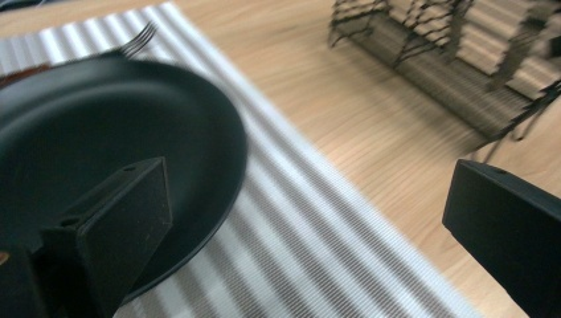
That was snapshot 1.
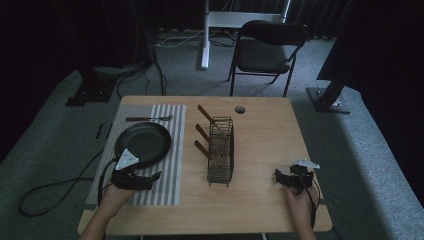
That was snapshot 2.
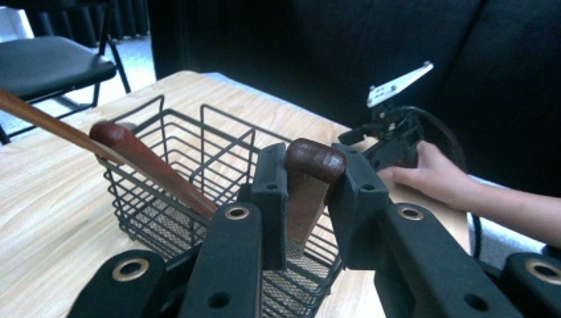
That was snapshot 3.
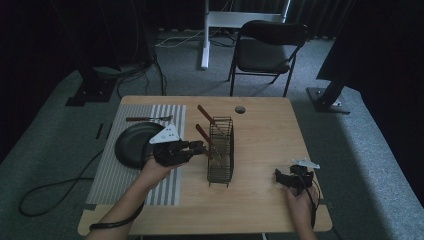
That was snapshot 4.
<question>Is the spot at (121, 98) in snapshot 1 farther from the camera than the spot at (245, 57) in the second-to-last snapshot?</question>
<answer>No.</answer>
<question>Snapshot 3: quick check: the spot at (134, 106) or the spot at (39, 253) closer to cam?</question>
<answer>spot at (39, 253)</answer>
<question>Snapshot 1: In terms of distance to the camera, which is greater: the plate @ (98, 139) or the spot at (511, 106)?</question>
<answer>spot at (511, 106)</answer>
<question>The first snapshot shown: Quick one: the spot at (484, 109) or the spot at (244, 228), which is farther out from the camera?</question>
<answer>spot at (484, 109)</answer>
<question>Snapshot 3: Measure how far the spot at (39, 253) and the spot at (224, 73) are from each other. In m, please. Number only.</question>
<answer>1.581</answer>
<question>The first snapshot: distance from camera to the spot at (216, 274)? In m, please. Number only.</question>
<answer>0.178</answer>
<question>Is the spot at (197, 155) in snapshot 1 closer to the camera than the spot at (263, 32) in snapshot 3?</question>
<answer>Yes.</answer>
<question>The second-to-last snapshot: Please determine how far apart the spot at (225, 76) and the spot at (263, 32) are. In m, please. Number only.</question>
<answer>0.398</answer>
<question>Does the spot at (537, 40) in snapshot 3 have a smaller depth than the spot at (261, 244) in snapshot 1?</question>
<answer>No.</answer>
